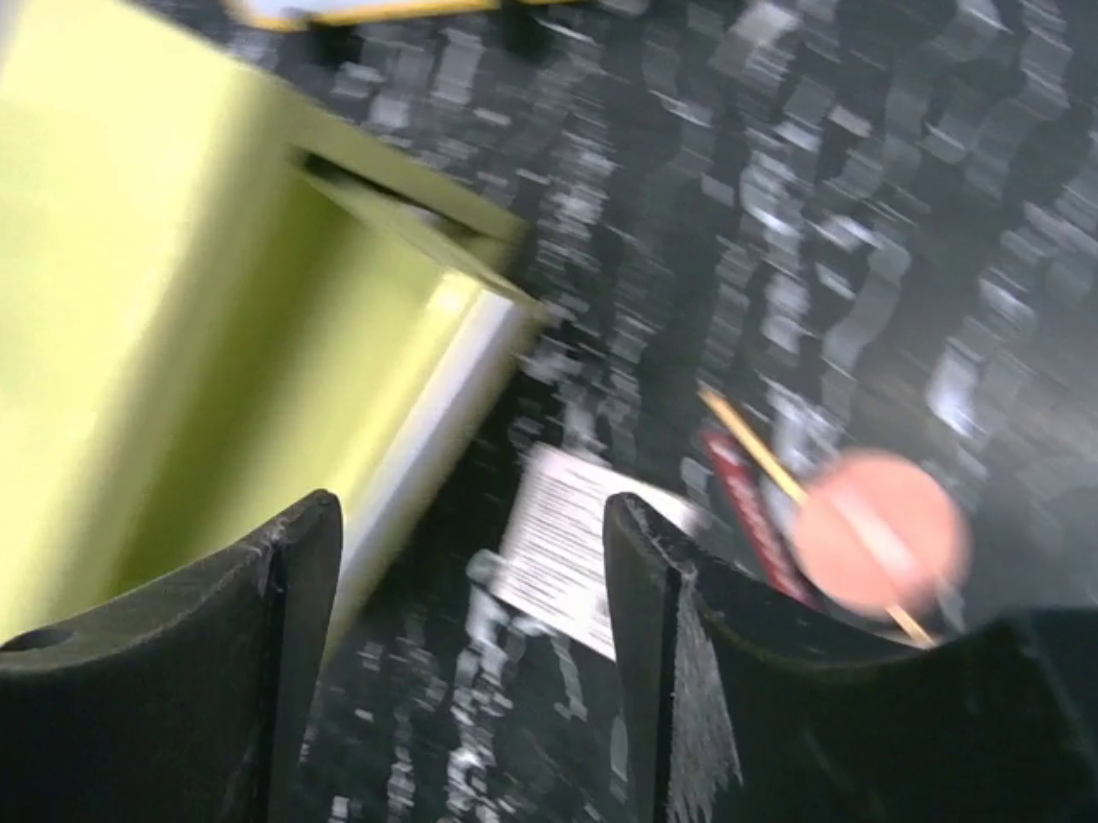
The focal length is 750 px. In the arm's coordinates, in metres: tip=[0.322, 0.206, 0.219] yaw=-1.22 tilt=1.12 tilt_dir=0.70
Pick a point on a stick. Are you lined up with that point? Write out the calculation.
Stick: at (740, 498)
Going straight down, the gripper lands at: (757, 514)
Gap right in the image ≈ -0.007 m
Gap up in the image ≈ 0.008 m
Image right, in the arm's axes = (cos(yaw), sin(yaw)) = (cos(-1.22), sin(-1.22)) = (0.344, -0.939)
Image up, in the arm's axes = (-sin(yaw), cos(yaw)) = (0.939, 0.344)
Move = gap right * image right + gap up * image up = -0.007 * (0.344, -0.939) + 0.008 * (0.939, 0.344) = (0.005, 0.009) m
Goal = tip + move = (0.322, 0.206) + (0.005, 0.009) = (0.327, 0.215) m
Length of the move = sqrt(0.005^2 + 0.009^2) = 0.010 m
Lined up (within 0.02 m)? 0.010 < 0.02, so yes
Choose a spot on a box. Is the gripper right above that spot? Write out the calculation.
Box: at (174, 343)
Going straight down, the gripper lands at: (757, 514)
Gap right in the image ≈ -0.172 m
Gap up in the image ≈ 0.066 m
Image right, in the arm's axes = (cos(yaw), sin(yaw)) = (cos(-1.22), sin(-1.22)) = (0.344, -0.939)
Image up, in the arm's axes = (-sin(yaw), cos(yaw)) = (0.939, 0.344)
Move = gap right * image right + gap up * image up = -0.172 * (0.344, -0.939) + 0.066 * (0.939, 0.344) = (0.003, 0.184) m
Goal = tip + move = (0.322, 0.206) + (0.003, 0.184) = (0.325, 0.390) m
Length of the move = sqrt(0.003^2 + 0.184^2) = 0.184 m
Lined up (within 0.02 m)? 0.184 >= 0.02, so no
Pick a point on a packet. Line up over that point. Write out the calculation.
Packet: at (570, 549)
Going straight down, the gripper lands at: (757, 514)
Gap right in the image ≈ -0.088 m
Gap up in the image ≈ -0.016 m
Image right, in the arm's axes = (cos(yaw), sin(yaw)) = (cos(-1.22), sin(-1.22)) = (0.344, -0.939)
Image up, in the arm's axes = (-sin(yaw), cos(yaw)) = (0.939, 0.344)
Move = gap right * image right + gap up * image up = -0.088 * (0.344, -0.939) + (-0.016) * (0.939, 0.344) = (-0.045, 0.077) m
Goal = tip + move = (0.322, 0.206) + (-0.045, 0.077) = (0.277, 0.283) m
Length of the move = sqrt((-0.045)^2 + 0.077^2) = 0.089 m
Lined up to begin with (within 0.02 m)? 0.089 >= 0.02, so no
